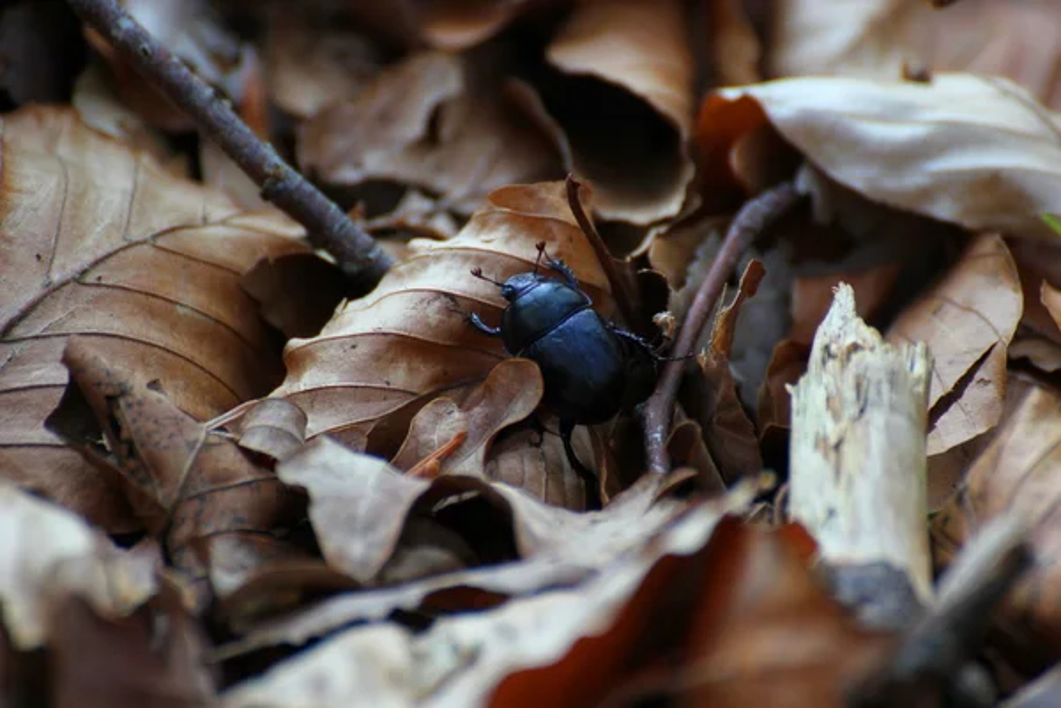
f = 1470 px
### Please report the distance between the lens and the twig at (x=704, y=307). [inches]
Approx. 5.9 in

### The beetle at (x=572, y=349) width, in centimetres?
Approx. 0.8 cm

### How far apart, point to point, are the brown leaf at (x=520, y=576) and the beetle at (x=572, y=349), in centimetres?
Approx. 3.6 cm

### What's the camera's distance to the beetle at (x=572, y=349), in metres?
Approx. 0.144 m

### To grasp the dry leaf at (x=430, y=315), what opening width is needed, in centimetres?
Approx. 3.2 cm

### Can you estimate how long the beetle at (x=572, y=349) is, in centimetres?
Approx. 2.0 cm

